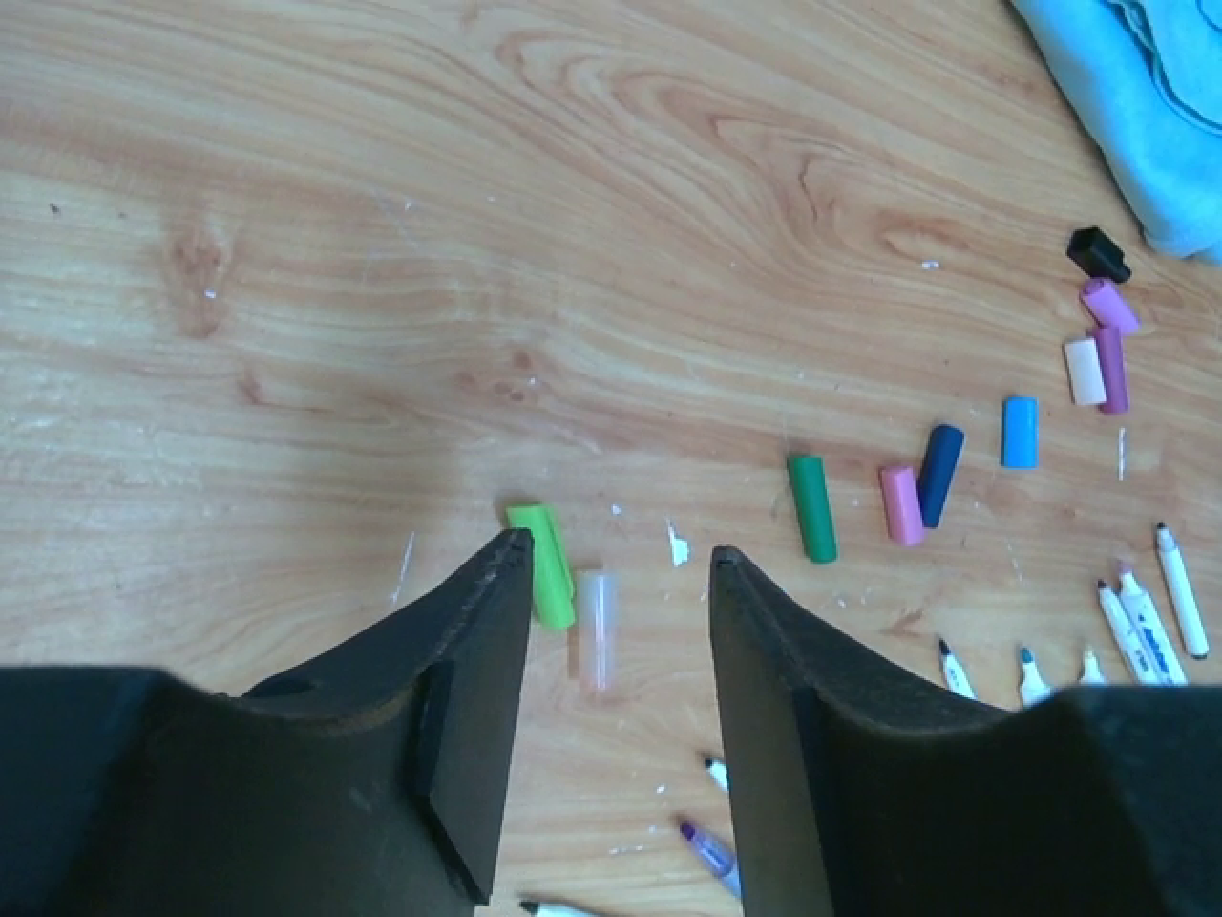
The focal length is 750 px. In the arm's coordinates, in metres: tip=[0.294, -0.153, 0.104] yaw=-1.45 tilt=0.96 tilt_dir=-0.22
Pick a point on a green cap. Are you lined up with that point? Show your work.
Green cap: at (554, 581)
Spot straight below the gripper: (494, 523)
Gap right in the image ≈ 0.018 m
Gap up in the image ≈ -0.018 m
Image right, in the arm's axes = (cos(yaw), sin(yaw)) = (cos(-1.45), sin(-1.45)) = (0.121, -0.993)
Image up, in the arm's axes = (-sin(yaw), cos(yaw)) = (0.993, 0.121)
Move = gap right × image right + gap up × image up = 0.018 × (0.121, -0.993) + (-0.018) × (0.993, 0.121) = (-0.016, -0.020) m
New position = tip + move = (0.294, -0.153) + (-0.016, -0.020) = (0.278, -0.173) m
Length of the move = √((-0.016)² + (-0.020)²) = 0.026 m
Lined up (within 0.02 m)? 0.026 ≥ 0.02, so no
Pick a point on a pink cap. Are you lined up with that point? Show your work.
Pink cap: at (898, 478)
Spot straight below the gripper: (494, 523)
Gap right in the image ≈ 0.157 m
Gap up in the image ≈ 0.016 m
Image right, in the arm's axes = (cos(yaw), sin(yaw)) = (cos(-1.45), sin(-1.45)) = (0.121, -0.993)
Image up, in the arm's axes = (-sin(yaw), cos(yaw)) = (0.993, 0.121)
Move = gap right × image right + gap up × image up = 0.157 × (0.121, -0.993) + 0.016 × (0.993, 0.121) = (0.035, -0.154) m
New position = tip + move = (0.294, -0.153) + (0.035, -0.154) = (0.329, -0.307) m
Length of the move = √(0.035² + (-0.154)²) = 0.158 m
Lined up (within 0.02 m)? 0.158 ≥ 0.02, so no
